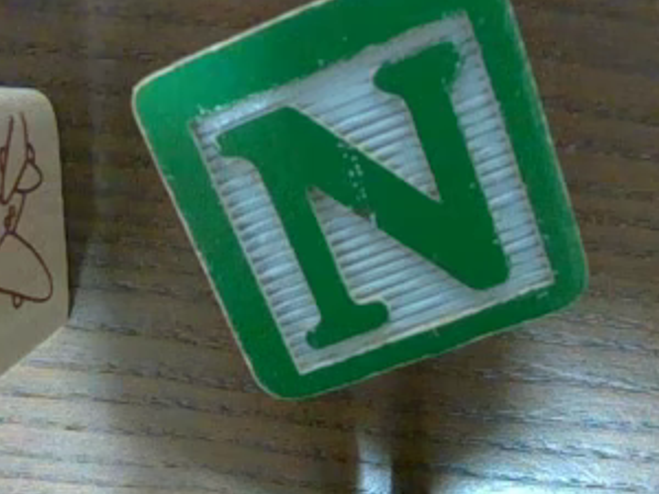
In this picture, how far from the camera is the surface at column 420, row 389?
9.3 cm

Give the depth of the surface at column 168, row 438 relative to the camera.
9.8 cm

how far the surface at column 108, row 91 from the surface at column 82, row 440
4.7 cm

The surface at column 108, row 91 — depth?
8.8 cm

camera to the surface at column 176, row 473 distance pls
10.0 cm

